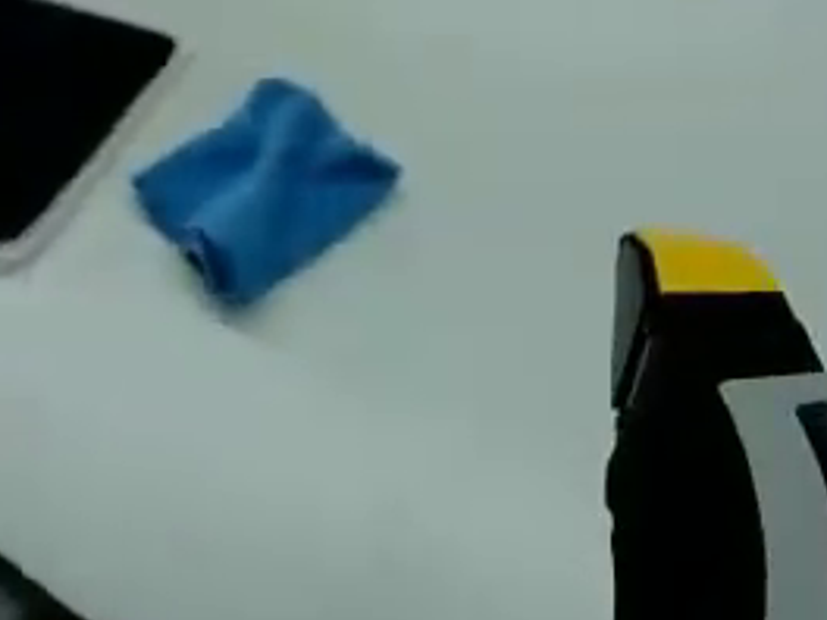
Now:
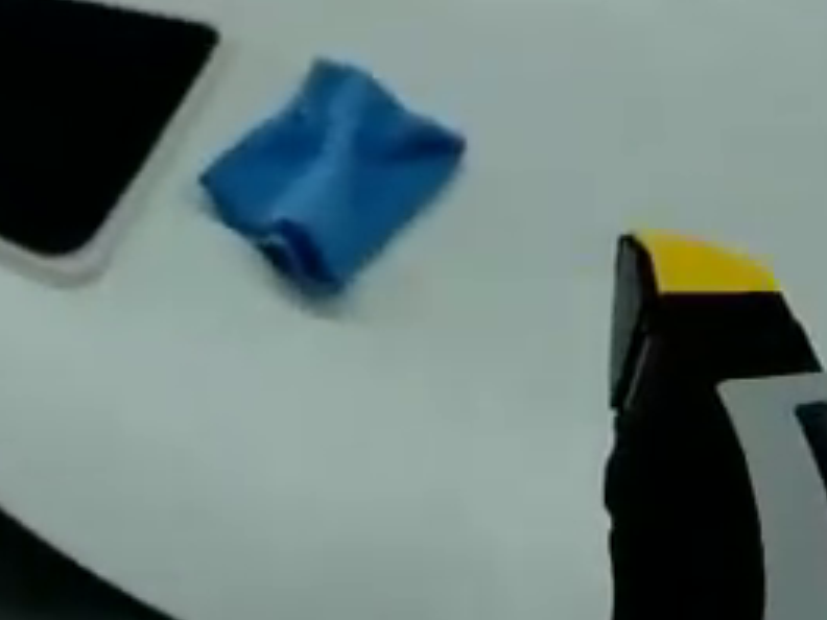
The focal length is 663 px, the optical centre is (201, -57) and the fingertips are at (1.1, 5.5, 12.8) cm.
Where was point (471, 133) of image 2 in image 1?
[408, 161]
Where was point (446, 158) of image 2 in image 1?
[379, 182]
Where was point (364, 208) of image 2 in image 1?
[287, 224]
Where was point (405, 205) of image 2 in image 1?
[333, 225]
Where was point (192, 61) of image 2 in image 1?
[147, 68]
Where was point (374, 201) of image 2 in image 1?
[298, 219]
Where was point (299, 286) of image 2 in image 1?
[214, 295]
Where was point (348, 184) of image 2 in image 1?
[269, 199]
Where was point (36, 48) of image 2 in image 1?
[4, 46]
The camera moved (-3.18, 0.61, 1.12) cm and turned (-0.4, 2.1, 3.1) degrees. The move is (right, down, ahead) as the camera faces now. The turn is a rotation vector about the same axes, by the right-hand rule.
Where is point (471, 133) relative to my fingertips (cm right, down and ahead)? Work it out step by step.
In image 1: (408, 161)
Lens distortion: too large to triangulate
Depth by eye: about 27.6 cm
Right of the camera: about 12.3 cm
Down from the camera: about 8.7 cm
From the fingertips = (right, down, depth) - fingertips = (12.3, 8.7, 27.6) - (1.1, 5.5, 12.8) = (11.2, 3.2, 14.8) cm
Would closing now pinch that exact spot? no
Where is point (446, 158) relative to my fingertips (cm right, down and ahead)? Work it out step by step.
In image 1: (379, 182)
Lens distortion: too large to triangulate
Depth by eye: about 25.6 cm
Right of the camera: about 10.3 cm
Down from the camera: about 9.1 cm
From the fingertips = (right, down, depth) - fingertips = (10.3, 9.1, 25.6) - (1.1, 5.5, 12.8) = (9.2, 3.6, 12.8) cm
Would closing now pinch that exact spot? no
